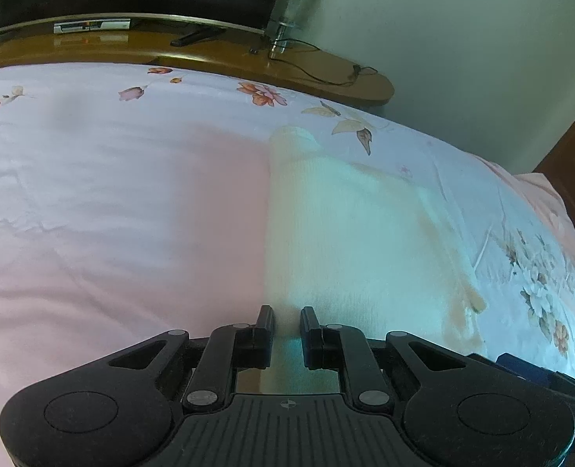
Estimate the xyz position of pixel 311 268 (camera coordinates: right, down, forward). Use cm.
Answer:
(1.4, 2.1, 17.2)

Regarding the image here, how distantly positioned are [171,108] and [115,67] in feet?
0.495

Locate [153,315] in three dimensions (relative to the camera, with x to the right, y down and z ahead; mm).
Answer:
(-79, 48, 155)

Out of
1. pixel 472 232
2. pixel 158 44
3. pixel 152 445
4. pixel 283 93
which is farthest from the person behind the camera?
pixel 158 44

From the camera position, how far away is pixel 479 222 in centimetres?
37.6

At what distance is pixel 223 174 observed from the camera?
0.248 meters

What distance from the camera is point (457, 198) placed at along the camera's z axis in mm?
390

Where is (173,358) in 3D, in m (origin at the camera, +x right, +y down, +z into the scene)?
(-0.033, 0.036, 0.075)

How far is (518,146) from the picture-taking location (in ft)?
4.162

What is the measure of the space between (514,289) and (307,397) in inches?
15.83

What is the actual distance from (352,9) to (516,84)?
91.4 cm

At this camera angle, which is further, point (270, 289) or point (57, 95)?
point (57, 95)

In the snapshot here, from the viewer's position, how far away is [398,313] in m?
0.175

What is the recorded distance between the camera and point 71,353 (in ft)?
0.391

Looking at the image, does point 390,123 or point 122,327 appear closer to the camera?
point 122,327

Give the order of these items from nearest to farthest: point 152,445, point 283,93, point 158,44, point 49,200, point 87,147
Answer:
point 152,445, point 49,200, point 87,147, point 283,93, point 158,44

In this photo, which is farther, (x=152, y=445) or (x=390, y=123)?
(x=390, y=123)

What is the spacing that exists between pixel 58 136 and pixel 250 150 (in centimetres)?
20.0

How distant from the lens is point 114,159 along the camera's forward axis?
0.215 m

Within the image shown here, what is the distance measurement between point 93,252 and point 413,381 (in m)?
0.188

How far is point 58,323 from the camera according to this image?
125mm

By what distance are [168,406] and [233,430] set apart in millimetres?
16

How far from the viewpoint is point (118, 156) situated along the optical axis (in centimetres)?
21.9
